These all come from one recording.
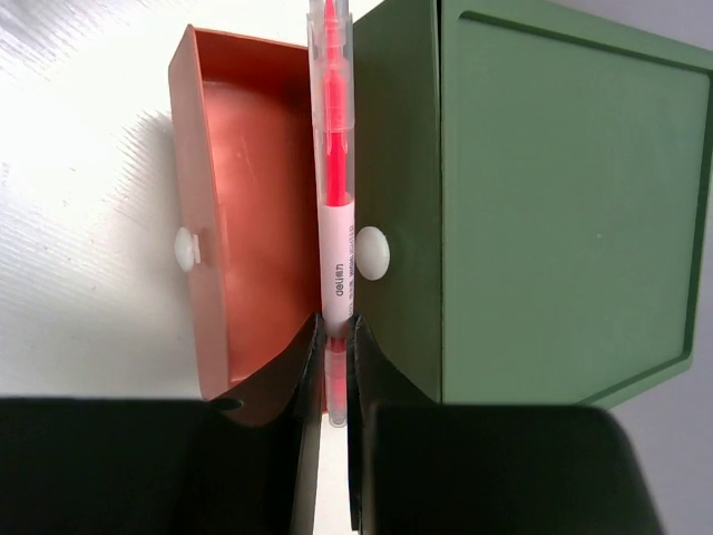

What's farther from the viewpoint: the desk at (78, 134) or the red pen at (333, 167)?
the desk

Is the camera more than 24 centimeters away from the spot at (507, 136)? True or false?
false

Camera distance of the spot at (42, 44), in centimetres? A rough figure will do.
26 centimeters

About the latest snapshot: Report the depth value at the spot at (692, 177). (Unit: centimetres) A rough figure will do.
24 centimeters

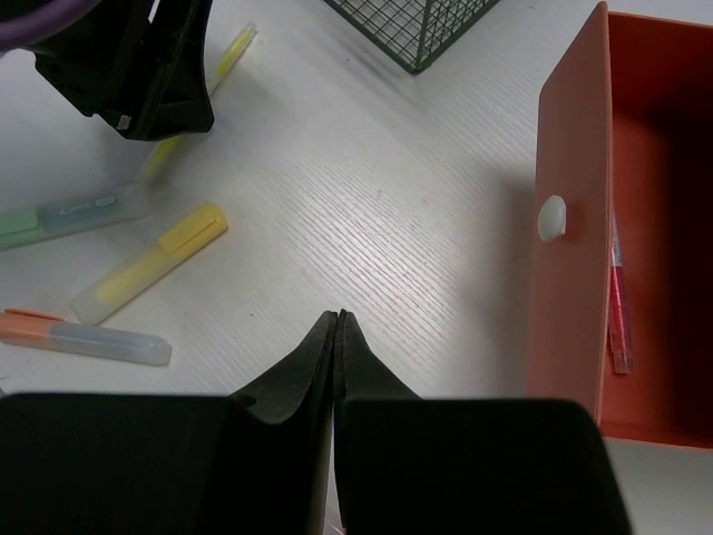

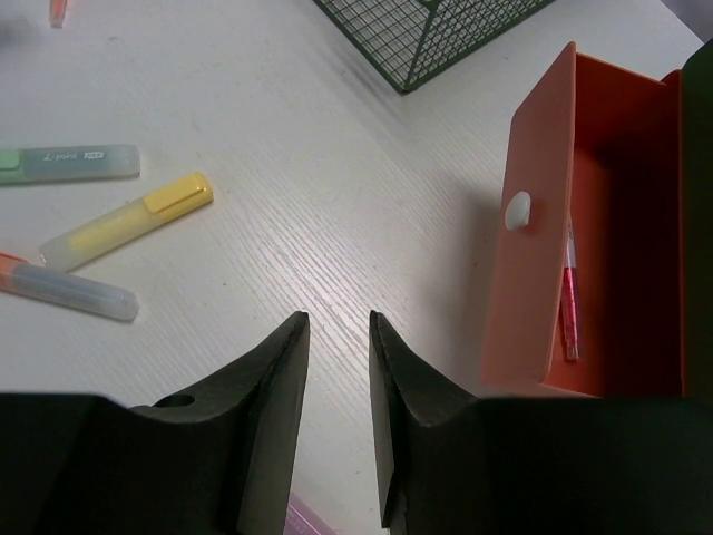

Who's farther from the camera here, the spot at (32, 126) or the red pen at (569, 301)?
the spot at (32, 126)

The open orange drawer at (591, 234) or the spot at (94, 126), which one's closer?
the open orange drawer at (591, 234)

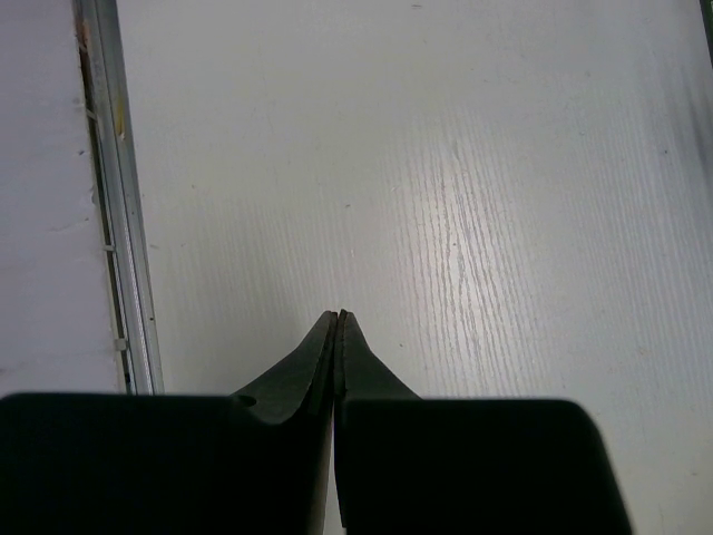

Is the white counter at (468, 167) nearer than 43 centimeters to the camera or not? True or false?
true

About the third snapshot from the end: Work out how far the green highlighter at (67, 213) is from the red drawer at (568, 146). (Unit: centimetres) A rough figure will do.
32 centimeters

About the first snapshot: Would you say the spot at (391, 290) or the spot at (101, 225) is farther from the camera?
the spot at (101, 225)

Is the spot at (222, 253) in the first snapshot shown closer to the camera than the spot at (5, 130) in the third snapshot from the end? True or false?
true

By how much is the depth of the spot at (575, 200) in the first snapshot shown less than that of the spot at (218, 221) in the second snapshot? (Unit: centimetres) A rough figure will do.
11 centimeters

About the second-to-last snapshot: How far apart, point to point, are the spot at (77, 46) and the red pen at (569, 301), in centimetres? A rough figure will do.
41 centimeters

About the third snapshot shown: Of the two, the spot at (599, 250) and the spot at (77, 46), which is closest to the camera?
the spot at (599, 250)

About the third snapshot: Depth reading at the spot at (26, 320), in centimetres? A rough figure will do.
28 centimeters

